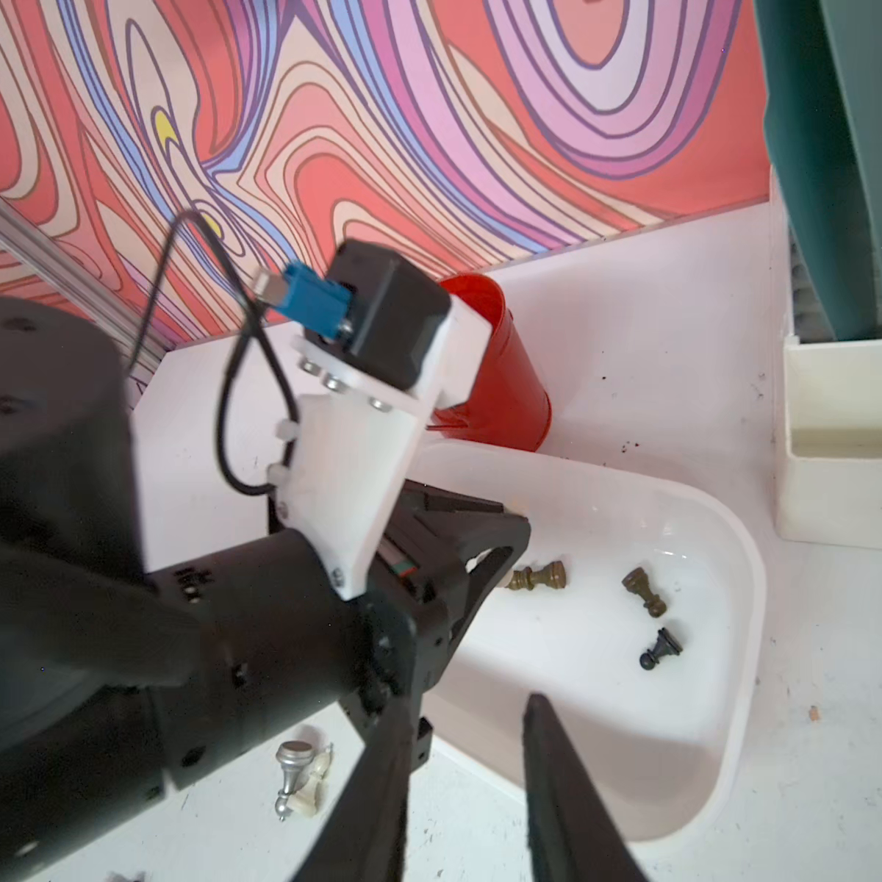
How far are you from the red cylindrical metal cup at (506, 414)? Measure from the fingertips. Measure in m.
Answer: 0.283 m.
